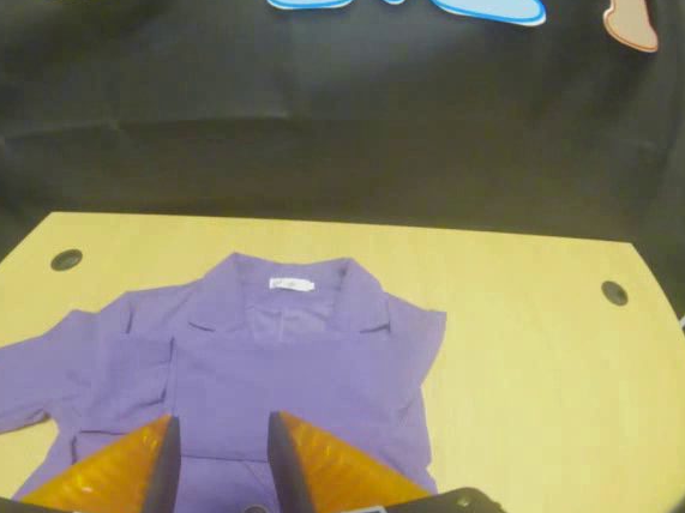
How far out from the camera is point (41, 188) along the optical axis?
551 mm

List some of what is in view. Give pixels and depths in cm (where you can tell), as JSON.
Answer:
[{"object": "wooden table", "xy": [552, 388]}, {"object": "purple buttoned garment", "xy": [288, 358], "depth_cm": 38.0}]

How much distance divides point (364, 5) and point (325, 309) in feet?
1.408

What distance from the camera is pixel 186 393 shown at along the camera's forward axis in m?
0.330

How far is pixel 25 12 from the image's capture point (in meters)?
0.330

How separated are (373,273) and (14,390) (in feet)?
1.553

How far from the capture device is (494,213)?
0.600m

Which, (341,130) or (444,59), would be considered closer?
(444,59)

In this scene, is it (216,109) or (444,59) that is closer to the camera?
(444,59)

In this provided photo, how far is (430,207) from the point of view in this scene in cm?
59.8

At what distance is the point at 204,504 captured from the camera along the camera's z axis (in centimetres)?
22.6

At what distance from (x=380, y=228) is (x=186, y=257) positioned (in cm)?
30.6

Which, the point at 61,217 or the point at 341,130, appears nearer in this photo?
the point at 341,130

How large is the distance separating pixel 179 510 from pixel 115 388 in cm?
16.4

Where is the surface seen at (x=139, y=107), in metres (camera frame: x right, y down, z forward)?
(-0.288, -0.261, 0.478)

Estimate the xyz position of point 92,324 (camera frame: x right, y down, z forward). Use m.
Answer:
(-0.290, 0.096, 0.379)

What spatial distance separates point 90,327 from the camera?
1.225 ft

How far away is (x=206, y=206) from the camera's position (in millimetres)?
604
